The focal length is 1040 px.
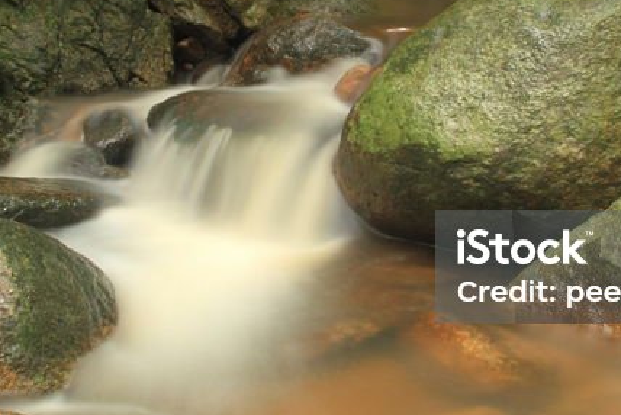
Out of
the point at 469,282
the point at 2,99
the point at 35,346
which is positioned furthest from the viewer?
the point at 2,99

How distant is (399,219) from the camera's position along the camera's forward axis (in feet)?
17.7

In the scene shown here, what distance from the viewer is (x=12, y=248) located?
14.3ft

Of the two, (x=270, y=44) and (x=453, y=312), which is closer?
(x=453, y=312)

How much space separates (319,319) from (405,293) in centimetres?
44

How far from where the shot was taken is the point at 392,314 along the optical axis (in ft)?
15.9

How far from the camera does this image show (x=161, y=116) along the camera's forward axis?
689cm

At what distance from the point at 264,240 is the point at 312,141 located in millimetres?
725

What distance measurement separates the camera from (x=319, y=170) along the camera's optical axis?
236 inches

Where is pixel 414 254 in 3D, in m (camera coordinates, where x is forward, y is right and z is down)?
(5.41, 0.53, 0.24)

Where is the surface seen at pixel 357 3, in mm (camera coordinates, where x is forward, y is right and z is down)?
(8762, 402, -1734)

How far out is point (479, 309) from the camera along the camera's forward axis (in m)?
4.81

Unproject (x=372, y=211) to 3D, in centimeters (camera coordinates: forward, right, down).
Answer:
(554, 32, 1)

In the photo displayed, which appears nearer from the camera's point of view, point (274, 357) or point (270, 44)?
point (274, 357)

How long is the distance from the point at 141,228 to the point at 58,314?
64.3 inches

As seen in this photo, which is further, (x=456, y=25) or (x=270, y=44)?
(x=270, y=44)

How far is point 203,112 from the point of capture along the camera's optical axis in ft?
22.1

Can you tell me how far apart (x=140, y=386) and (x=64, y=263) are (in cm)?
65

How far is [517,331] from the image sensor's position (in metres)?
4.64

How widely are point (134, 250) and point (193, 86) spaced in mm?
2501

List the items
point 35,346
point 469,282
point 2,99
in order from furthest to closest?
point 2,99 → point 469,282 → point 35,346

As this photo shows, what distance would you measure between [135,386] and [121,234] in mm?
1624

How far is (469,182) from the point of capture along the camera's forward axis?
4935 millimetres
